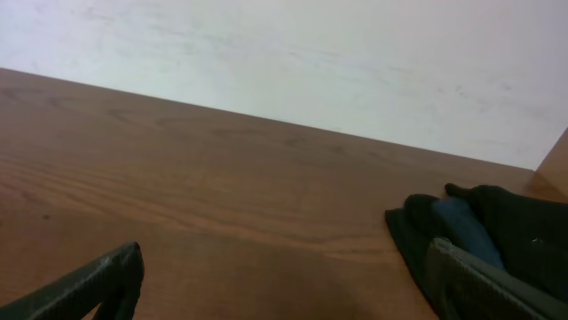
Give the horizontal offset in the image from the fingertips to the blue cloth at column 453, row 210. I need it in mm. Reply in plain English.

234 mm right, roughly.

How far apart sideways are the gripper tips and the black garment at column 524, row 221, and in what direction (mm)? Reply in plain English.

About 315 mm right, I think.

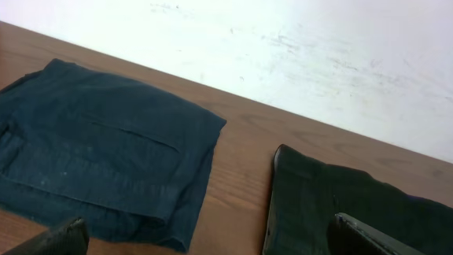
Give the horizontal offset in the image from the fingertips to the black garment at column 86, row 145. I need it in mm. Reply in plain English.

129 mm left, roughly.

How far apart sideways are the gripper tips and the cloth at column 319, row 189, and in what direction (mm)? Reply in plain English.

About 158 mm right, I think.

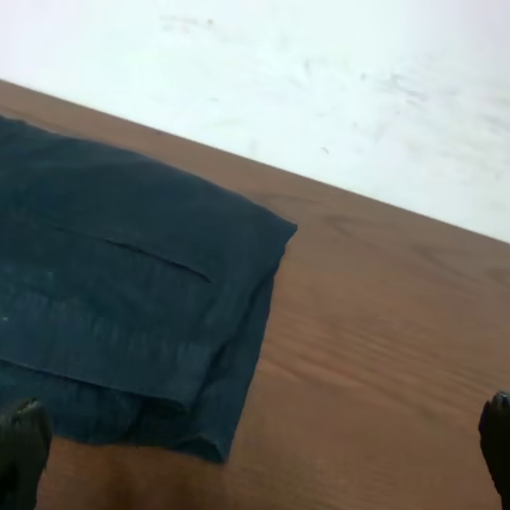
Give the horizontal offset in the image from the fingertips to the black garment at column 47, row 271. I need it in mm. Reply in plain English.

129 mm left, roughly.

